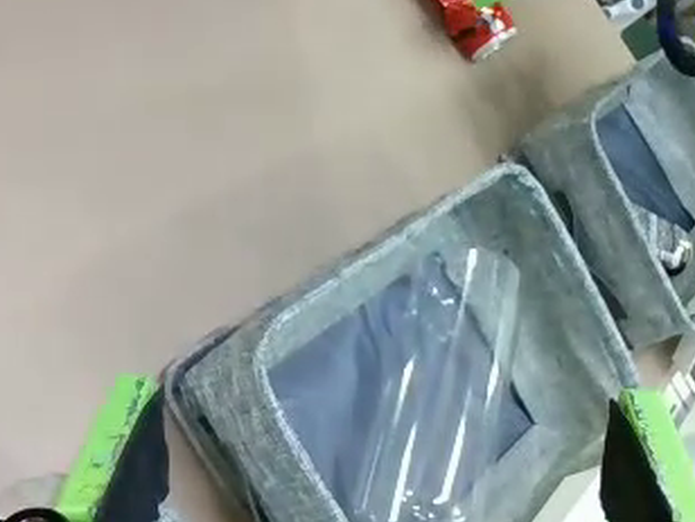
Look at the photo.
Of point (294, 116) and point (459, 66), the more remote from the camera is point (459, 66).
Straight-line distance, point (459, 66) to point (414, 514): 41 centimeters.
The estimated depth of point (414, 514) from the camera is 54 centimeters.
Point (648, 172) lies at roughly 85 centimeters from the camera.
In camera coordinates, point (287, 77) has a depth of 62 centimeters.
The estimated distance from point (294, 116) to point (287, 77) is 3 centimeters.
